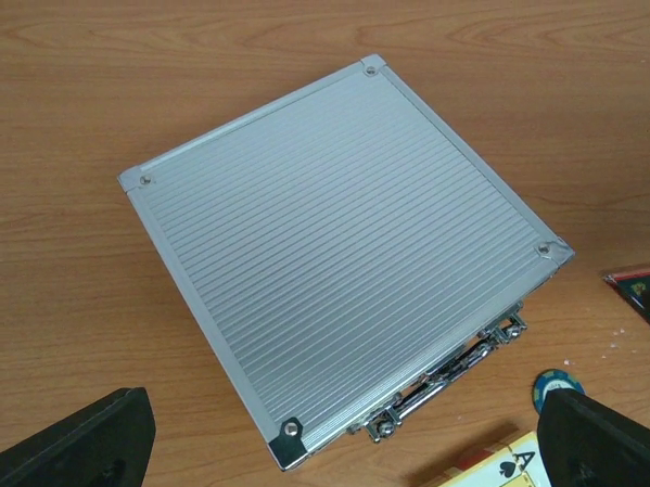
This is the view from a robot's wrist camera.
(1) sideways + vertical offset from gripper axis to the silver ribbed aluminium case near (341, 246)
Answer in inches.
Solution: Left by 0.1in and down by 0.9in.
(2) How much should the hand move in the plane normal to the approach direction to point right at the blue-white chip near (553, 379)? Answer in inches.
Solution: Right by 6.0in and down by 5.3in.
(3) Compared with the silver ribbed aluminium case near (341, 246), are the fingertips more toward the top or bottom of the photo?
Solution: Bottom.
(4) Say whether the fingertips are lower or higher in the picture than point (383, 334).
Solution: Lower.
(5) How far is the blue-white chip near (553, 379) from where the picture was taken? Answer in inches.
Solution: 12.1in.
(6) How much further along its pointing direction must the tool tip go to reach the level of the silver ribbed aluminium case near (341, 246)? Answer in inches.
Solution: 6.1in.
